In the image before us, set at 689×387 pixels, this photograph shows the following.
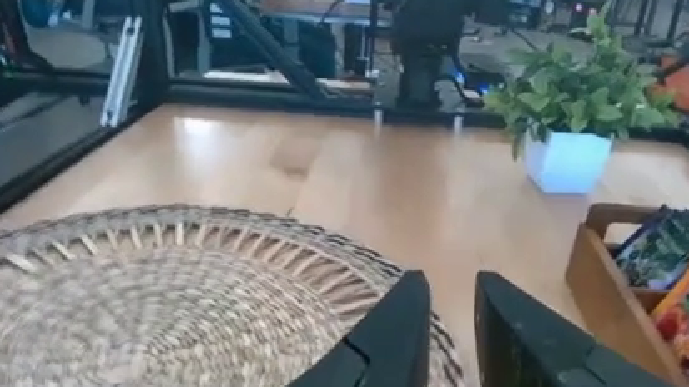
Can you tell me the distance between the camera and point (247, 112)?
2.466 feet

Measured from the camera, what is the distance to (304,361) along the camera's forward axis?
0.999 ft

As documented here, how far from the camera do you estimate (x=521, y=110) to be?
0.505 m

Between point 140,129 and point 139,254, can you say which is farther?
point 140,129

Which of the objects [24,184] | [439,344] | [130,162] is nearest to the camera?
[439,344]

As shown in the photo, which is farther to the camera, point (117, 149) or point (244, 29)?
point (244, 29)

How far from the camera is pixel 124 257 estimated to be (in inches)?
15.66

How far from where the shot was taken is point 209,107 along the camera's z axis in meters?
0.761

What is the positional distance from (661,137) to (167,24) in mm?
684

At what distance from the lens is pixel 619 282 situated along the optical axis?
31.4cm

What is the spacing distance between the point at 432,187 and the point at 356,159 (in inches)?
4.08

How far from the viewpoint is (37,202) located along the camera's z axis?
47.5cm

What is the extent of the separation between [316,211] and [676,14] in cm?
502.7

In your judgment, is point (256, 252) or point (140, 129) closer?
point (256, 252)

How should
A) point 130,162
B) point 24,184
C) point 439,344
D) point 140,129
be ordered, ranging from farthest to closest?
point 140,129, point 130,162, point 24,184, point 439,344

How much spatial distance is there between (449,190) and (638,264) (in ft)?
0.726

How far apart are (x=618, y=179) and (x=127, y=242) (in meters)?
0.500

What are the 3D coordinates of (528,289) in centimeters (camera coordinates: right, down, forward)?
(13.4, 7.0, 38.1)

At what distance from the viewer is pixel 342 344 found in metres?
0.074

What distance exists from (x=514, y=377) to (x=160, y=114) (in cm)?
71.4

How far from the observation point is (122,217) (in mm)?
449

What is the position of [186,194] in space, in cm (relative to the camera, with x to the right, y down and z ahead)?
(-14.3, 0.1, 50.5)

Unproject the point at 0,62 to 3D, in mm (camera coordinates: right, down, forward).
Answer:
(-472, -180, 792)
